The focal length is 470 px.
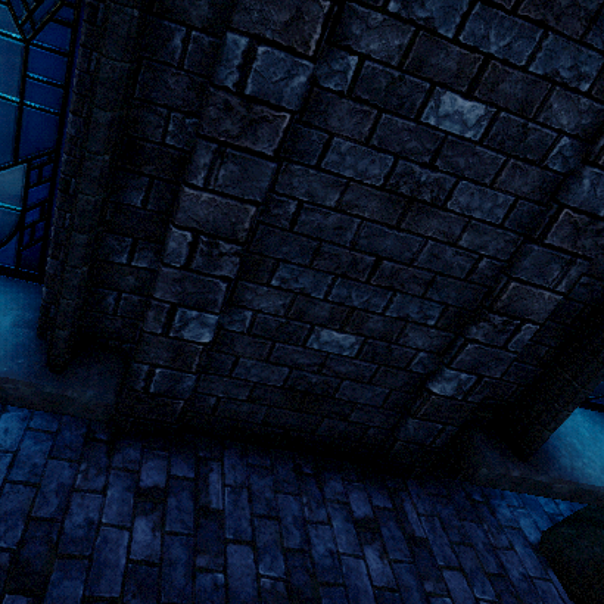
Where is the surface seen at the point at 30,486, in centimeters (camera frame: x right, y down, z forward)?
(-157, 106, 260)

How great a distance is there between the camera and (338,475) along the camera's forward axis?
3.69m

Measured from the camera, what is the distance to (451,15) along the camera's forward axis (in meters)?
2.16

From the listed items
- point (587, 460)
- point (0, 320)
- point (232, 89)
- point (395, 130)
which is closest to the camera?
point (232, 89)

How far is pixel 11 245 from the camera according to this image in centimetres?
276

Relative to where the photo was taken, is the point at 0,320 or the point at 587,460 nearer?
the point at 0,320

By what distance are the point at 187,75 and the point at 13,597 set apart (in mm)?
2601

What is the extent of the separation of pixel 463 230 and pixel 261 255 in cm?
117

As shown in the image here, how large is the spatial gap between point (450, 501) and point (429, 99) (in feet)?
10.0

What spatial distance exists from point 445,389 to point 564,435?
139 cm

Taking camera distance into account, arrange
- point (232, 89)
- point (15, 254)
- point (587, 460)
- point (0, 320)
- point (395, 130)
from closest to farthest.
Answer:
point (232, 89)
point (395, 130)
point (0, 320)
point (15, 254)
point (587, 460)

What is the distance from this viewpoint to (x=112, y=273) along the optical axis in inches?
101

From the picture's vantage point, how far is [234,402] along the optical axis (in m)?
3.29

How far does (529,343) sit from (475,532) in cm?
150

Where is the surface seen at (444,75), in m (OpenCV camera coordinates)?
(0.67, -1.09, 2.31)

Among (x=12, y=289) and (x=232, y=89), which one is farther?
(x=12, y=289)

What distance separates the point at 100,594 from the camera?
2356 mm

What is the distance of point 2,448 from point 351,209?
251 centimetres

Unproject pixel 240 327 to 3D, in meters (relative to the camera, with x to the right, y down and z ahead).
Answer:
(-0.40, 0.16, 2.94)

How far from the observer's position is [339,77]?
87.1 inches

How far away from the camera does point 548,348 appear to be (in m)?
3.48

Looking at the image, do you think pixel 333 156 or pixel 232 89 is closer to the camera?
pixel 232 89

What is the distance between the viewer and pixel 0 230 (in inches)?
106
